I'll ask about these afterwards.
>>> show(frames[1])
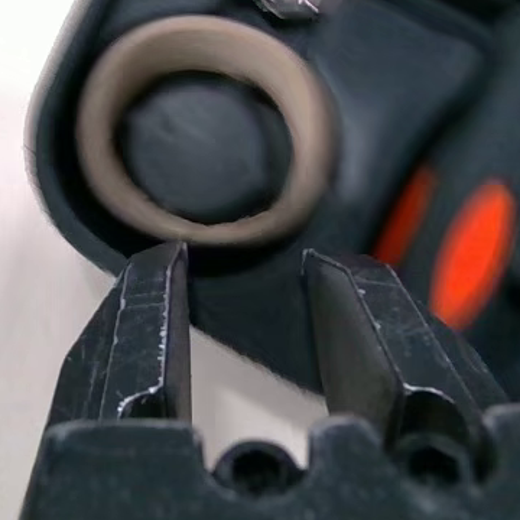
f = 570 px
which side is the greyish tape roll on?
Left.
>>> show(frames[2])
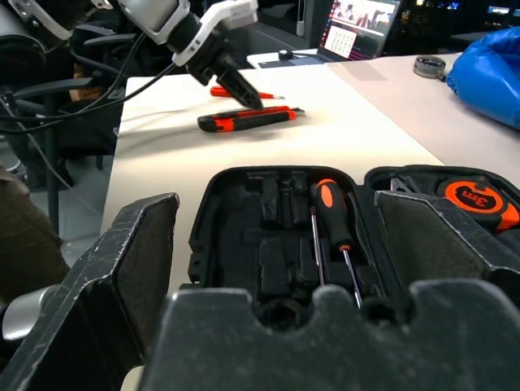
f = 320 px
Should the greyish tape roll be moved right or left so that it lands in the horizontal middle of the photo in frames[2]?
Left.
